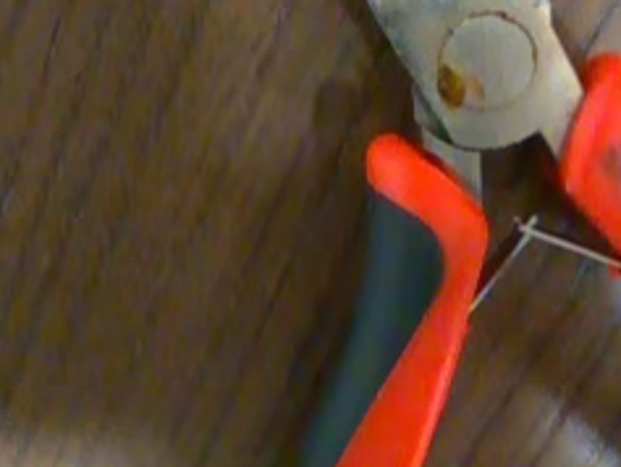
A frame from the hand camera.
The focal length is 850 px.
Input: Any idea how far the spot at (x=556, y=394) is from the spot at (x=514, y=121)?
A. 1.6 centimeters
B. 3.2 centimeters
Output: B.
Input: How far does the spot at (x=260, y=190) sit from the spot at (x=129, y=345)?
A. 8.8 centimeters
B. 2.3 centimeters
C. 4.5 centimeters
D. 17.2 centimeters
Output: B.
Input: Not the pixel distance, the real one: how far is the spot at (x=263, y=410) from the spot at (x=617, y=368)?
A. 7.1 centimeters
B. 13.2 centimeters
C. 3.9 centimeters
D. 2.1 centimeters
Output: C.
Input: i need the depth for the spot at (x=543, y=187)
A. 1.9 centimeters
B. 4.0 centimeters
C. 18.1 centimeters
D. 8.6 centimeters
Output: D.
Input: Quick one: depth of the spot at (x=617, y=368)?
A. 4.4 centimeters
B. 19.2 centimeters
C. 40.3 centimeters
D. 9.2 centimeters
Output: D.
